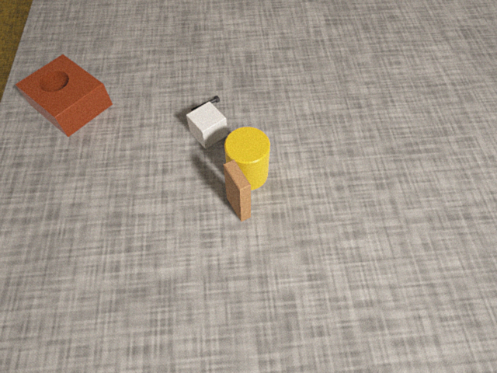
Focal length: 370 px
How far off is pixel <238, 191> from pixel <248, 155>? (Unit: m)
about 0.036 m
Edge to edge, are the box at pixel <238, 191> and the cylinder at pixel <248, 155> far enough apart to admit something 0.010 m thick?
no
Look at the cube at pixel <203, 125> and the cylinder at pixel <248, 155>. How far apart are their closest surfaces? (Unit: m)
about 0.027 m
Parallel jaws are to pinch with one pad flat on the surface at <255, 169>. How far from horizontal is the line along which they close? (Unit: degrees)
about 0°
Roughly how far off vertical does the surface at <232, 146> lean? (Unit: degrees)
about 90°
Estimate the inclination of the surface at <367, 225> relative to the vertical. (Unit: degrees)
about 90°
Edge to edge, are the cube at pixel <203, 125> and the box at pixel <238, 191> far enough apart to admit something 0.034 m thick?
yes
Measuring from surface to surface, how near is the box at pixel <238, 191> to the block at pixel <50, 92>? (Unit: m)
about 0.159 m
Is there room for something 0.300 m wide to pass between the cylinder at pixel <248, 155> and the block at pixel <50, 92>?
no
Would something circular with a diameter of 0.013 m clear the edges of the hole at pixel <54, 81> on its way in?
yes
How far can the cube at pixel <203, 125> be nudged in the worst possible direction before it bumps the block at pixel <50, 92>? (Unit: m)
about 0.087 m
